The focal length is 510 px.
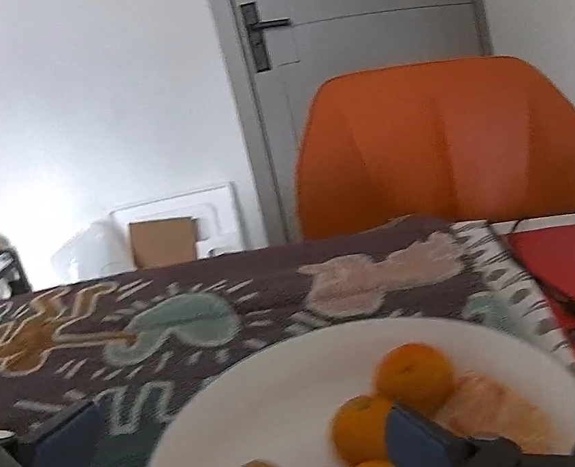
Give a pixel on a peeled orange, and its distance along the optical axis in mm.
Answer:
(497,408), 211 mm

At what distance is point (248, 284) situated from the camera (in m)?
0.447

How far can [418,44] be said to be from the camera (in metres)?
1.573

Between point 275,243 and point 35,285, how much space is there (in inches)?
39.62

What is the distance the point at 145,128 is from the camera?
1690 mm

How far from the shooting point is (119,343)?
0.404 m

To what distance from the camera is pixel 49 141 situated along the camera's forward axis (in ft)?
5.594

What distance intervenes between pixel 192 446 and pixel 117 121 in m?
1.630

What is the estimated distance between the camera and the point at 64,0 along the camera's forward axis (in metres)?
1.532

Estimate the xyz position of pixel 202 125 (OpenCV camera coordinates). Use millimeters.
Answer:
(-282, -370, 1682)

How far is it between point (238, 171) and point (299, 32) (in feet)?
1.698

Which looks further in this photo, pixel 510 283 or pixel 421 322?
pixel 510 283

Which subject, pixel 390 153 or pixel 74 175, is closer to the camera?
pixel 390 153

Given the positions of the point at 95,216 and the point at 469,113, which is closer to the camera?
the point at 469,113

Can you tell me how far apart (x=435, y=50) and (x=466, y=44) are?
0.375 ft

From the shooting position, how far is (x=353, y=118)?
73.6 centimetres

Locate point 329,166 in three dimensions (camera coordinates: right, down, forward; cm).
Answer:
(6.0, -9.6, 71.6)

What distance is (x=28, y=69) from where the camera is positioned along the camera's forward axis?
5.306 feet
